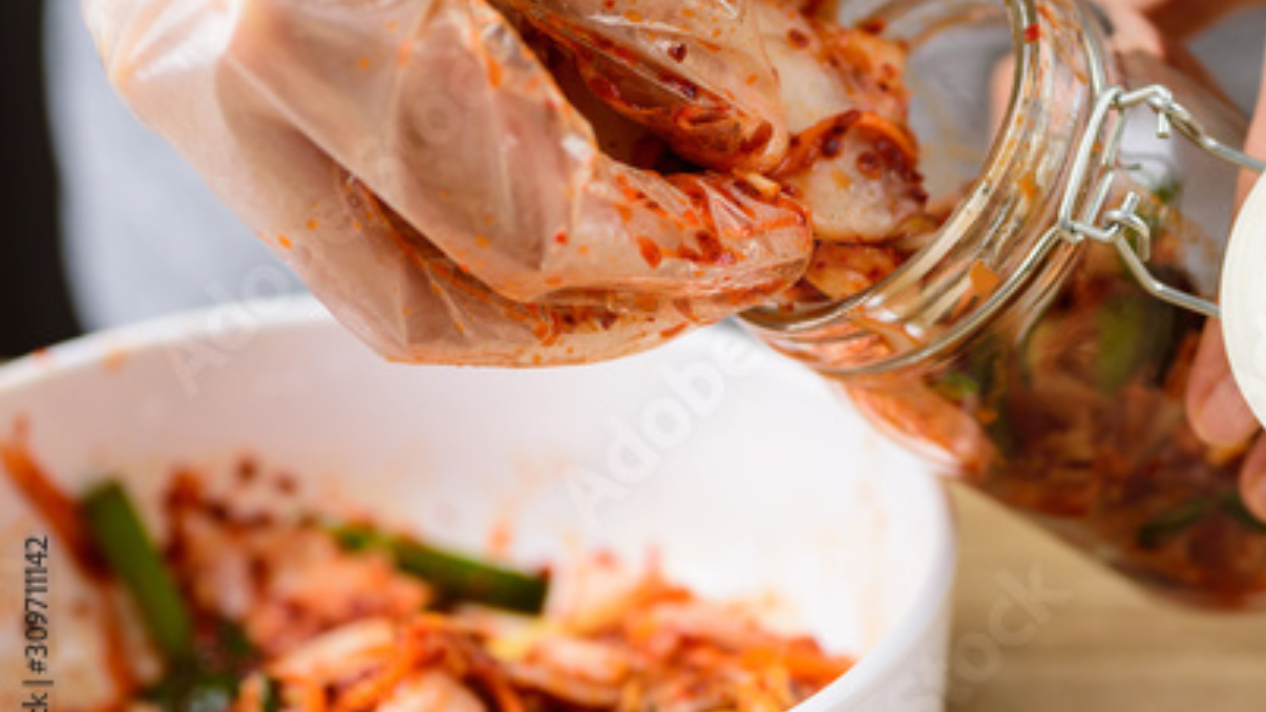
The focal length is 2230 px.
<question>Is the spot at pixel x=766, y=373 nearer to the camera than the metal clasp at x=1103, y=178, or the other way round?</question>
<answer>metal clasp at x=1103, y=178</answer>
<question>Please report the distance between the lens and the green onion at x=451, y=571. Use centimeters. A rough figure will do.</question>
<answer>53</answer>
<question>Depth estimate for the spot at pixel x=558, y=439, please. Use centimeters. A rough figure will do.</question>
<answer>54</answer>
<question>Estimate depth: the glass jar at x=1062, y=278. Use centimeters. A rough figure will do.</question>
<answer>41</answer>
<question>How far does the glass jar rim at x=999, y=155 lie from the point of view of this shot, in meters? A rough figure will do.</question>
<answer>0.39</answer>
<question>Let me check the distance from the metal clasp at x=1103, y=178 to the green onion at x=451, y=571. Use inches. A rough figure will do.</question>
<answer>8</answer>
